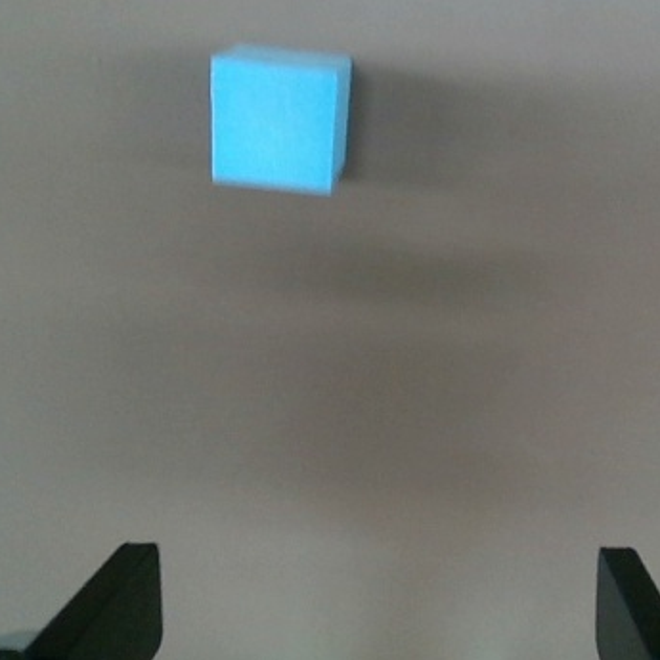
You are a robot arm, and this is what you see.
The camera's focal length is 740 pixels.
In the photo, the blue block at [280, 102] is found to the left of the gripper.
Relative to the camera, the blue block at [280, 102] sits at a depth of 14.2 in.
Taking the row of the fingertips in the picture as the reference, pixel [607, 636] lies below it.
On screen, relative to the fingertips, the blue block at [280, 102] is higher.
